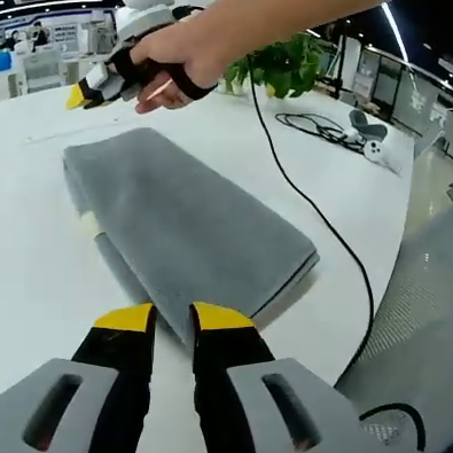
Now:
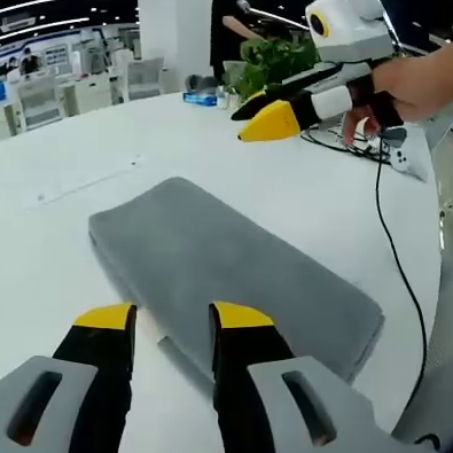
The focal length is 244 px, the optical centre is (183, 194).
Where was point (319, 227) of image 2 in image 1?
[271, 182]
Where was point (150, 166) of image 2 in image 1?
[130, 123]
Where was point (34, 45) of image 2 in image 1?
[45, 20]
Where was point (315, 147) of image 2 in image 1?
[288, 128]
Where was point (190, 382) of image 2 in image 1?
[115, 276]
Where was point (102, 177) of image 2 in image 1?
[86, 127]
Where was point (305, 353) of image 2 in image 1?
[227, 265]
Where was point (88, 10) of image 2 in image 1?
out of view
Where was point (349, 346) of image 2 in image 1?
[276, 270]
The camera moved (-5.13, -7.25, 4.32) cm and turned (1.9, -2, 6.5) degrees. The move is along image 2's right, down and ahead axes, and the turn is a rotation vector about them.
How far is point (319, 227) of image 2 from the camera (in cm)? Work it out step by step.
Match in image 1: (271, 182)
Lens distortion: too large to triangulate
Depth by eye ≈ 31.5 cm
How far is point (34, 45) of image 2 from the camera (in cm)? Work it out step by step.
Match in image 1: (45, 20)
Lens distortion: too large to triangulate
Depth by eye ≈ 465.5 cm
